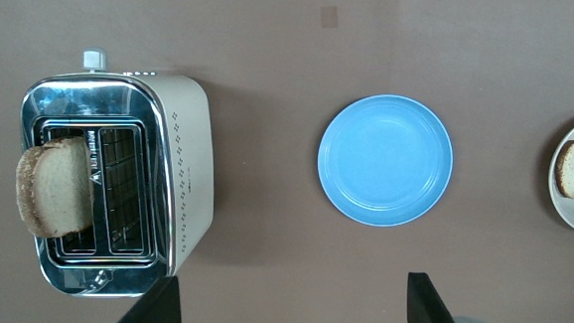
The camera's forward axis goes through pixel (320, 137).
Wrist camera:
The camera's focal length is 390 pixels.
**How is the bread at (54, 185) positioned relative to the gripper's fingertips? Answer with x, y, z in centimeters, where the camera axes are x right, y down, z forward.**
[-25.7, -1.4, 21.7]

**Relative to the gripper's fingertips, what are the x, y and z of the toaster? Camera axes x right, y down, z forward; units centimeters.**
[-17.4, -7.7, 23.1]

